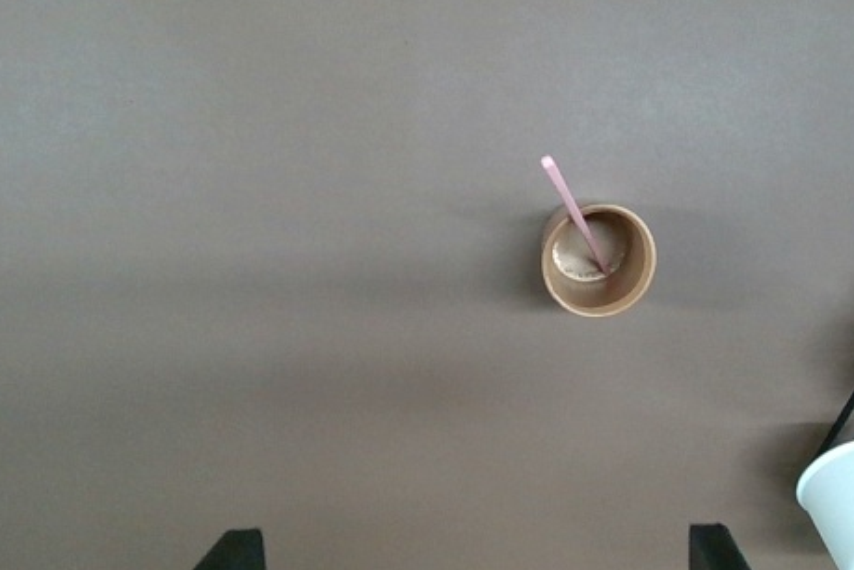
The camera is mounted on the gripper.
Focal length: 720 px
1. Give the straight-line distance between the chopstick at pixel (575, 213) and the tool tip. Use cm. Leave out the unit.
36.1
